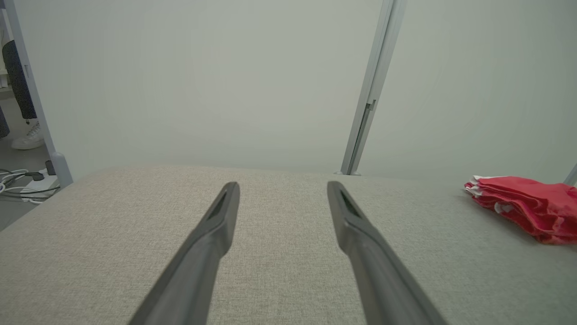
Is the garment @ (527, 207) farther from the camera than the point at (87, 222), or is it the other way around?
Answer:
The garment @ (527, 207).
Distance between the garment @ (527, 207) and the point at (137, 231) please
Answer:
Around 563mm.
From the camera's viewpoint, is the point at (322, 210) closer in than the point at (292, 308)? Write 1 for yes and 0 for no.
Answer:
0
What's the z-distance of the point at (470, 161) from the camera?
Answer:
Around 846mm.
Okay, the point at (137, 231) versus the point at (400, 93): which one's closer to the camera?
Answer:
The point at (137, 231).
